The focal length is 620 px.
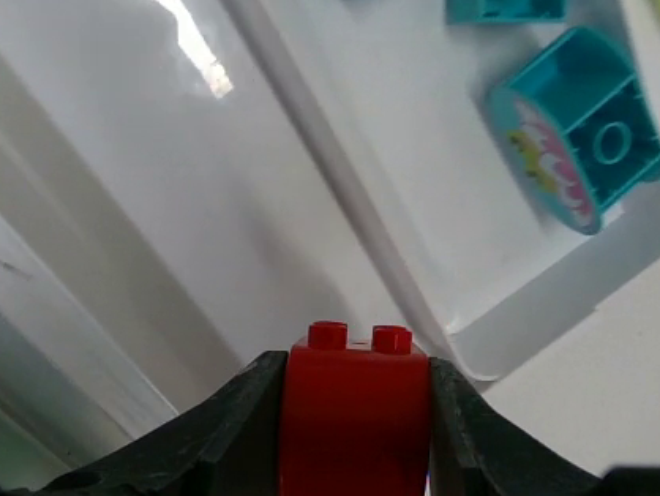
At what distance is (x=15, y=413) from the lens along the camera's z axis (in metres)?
0.216

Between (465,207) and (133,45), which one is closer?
(133,45)

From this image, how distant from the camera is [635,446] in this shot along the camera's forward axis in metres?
0.304

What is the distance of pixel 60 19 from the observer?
18.0 centimetres

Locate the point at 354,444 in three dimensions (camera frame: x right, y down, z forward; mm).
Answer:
(5, 41, 126)

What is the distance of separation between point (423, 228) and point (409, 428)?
0.373 feet

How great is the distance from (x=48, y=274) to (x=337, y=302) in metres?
0.095

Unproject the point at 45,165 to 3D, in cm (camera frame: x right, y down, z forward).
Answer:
(-8.3, -2.4, 19.0)

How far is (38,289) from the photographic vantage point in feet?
0.656

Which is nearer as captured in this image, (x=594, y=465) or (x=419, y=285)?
(x=419, y=285)

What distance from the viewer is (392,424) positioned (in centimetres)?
12.6

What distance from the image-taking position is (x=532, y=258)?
0.246 m

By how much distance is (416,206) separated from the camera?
225 millimetres

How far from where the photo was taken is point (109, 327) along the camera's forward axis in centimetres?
20.9

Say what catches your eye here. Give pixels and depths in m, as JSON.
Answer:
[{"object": "teal legos", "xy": [578, 128], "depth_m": 0.191}, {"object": "red lego", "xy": [352, 417], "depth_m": 0.126}]

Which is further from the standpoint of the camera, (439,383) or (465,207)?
(465,207)

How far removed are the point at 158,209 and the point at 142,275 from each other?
0.023 metres

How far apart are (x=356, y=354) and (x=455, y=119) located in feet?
0.380
